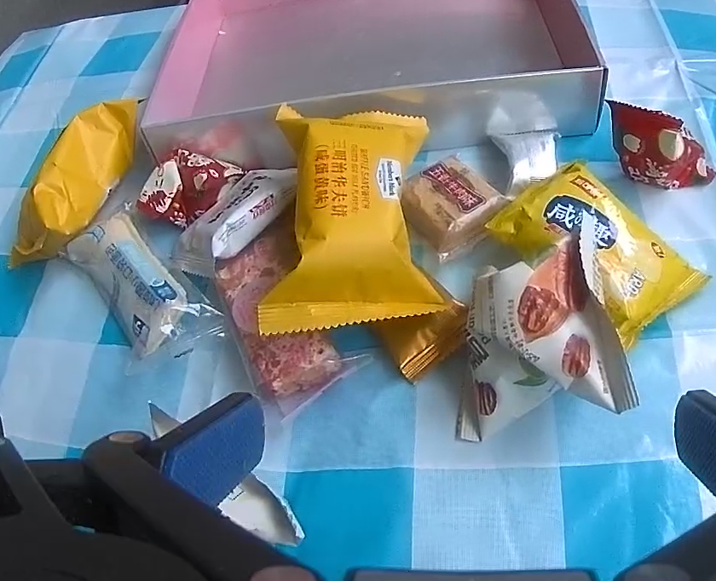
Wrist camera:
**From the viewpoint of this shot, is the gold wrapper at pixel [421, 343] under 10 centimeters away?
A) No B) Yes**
A) No

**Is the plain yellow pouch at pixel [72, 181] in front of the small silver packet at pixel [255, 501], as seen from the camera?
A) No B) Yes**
A) No

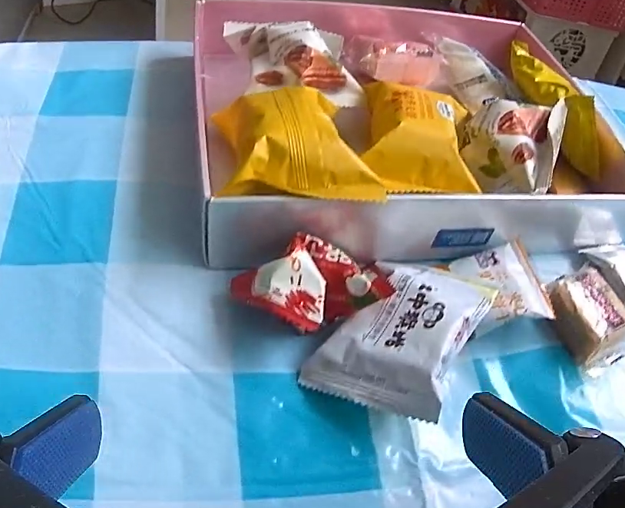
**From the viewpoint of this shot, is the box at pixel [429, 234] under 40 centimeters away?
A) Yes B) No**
A) Yes

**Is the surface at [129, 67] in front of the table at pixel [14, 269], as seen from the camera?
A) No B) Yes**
A) No

